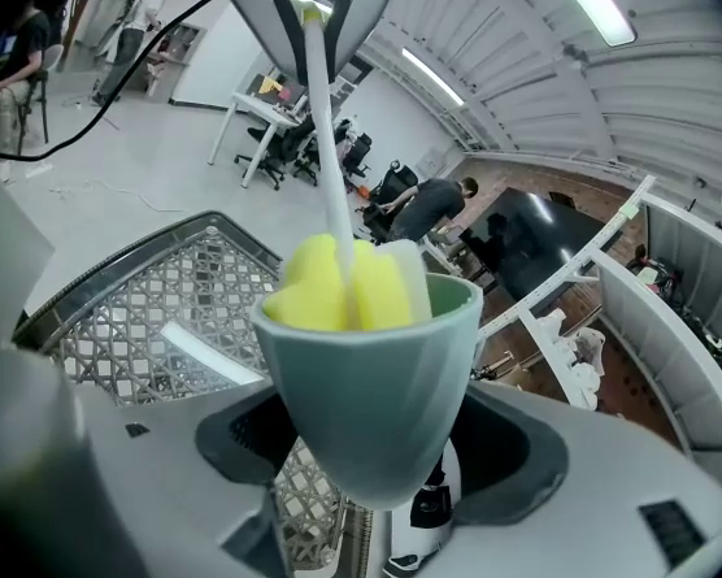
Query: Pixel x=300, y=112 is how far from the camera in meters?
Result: around 2.11 m
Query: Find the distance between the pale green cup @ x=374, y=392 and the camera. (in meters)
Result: around 0.06 m
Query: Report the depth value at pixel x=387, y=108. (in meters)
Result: around 3.27 m
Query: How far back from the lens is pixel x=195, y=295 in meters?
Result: around 0.31 m
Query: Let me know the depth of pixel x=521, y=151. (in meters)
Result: around 2.09 m
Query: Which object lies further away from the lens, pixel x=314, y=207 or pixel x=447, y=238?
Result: pixel x=314, y=207
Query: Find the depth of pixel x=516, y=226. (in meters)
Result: around 1.16 m
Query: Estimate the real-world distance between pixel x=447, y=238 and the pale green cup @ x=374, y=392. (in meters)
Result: around 2.27 m
